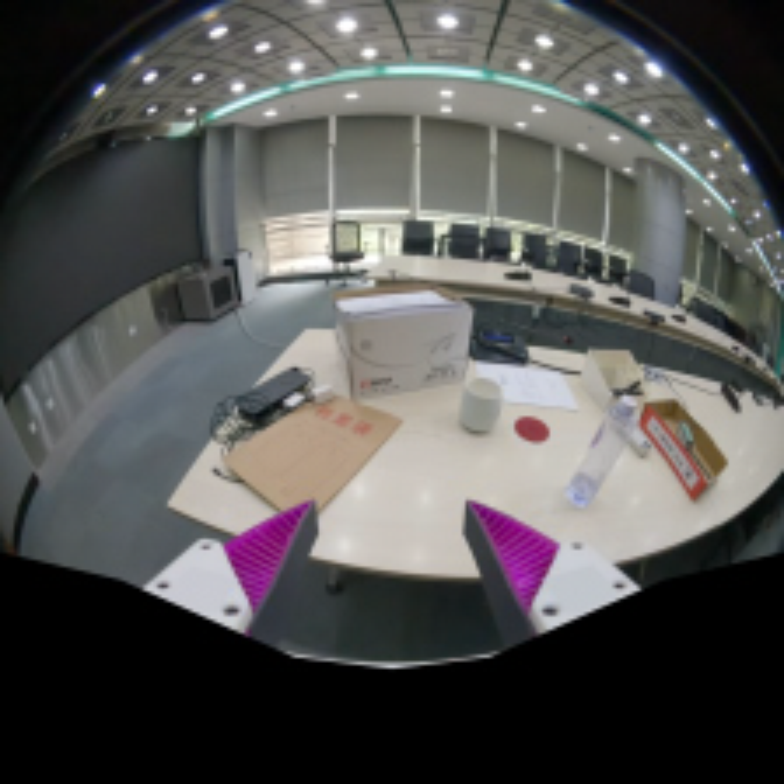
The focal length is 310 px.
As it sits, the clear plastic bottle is 22.7 cm tall.
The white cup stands 9.9 cm high.
